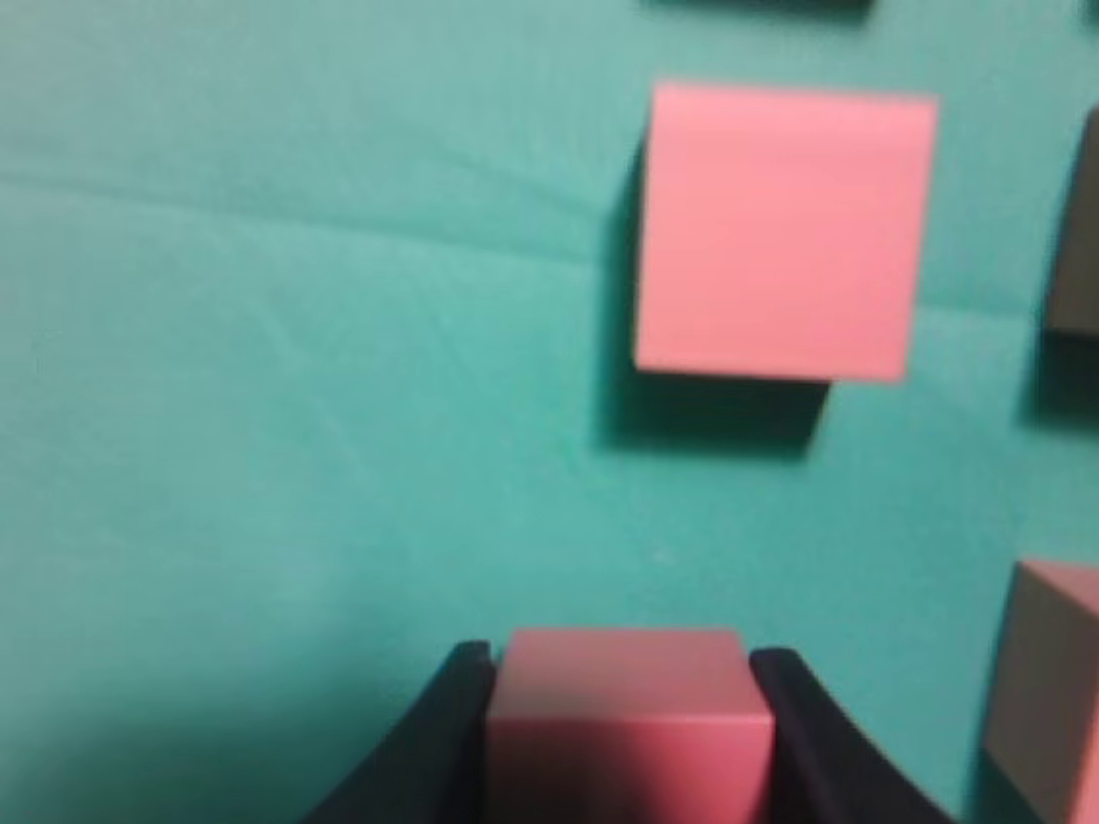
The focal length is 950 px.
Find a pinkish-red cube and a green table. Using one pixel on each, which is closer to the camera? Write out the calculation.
Pinkish-red cube: pixel (624, 750), depth ≈ 10.1 cm
Green table: pixel (295, 390), depth ≈ 13.7 cm
Comparison: 10.1 < 13.7
Closer: pinkish-red cube
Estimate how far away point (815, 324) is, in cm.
10.5
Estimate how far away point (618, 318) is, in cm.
13.4
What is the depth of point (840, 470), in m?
0.14
